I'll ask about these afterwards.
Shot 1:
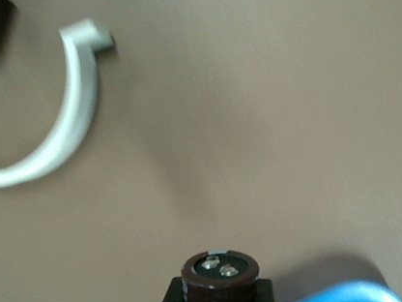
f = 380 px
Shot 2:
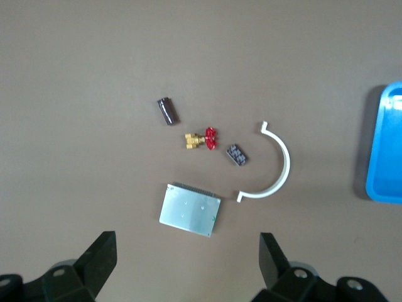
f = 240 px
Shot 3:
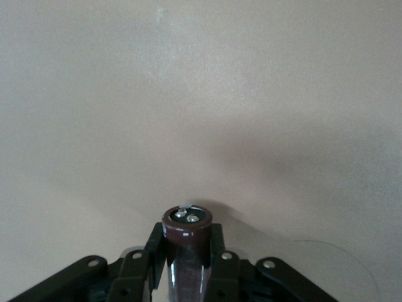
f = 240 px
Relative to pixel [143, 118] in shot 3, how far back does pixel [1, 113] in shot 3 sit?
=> 1.3 in behind.
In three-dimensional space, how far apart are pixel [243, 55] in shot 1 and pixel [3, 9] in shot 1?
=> About 7.3 in.
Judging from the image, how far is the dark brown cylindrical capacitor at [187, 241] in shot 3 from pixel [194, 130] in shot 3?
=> They're about 3.0 in apart.
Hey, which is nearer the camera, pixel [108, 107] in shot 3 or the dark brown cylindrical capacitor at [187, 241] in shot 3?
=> The dark brown cylindrical capacitor at [187, 241] in shot 3, it seems.
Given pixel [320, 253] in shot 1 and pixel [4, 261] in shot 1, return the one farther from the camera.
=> Pixel [4, 261] in shot 1 sits farther back.
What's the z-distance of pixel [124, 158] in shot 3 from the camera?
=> Maybe 7.5 in.
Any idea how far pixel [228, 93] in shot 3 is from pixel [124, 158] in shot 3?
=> About 3.7 in, straight-line.
